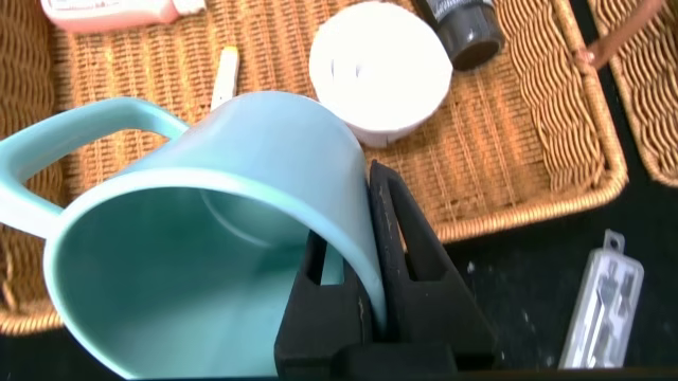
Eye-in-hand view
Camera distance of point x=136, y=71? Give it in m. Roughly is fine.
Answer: About 0.28 metres from the camera.
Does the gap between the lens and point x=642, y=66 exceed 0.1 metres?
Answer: yep
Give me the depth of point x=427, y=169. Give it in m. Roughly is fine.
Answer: Maybe 0.28 metres.
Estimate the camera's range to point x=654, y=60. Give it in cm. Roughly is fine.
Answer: Roughly 27 centimetres from the viewpoint.
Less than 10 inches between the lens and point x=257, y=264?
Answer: yep
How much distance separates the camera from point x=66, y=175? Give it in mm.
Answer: I'd say 265 millimetres.
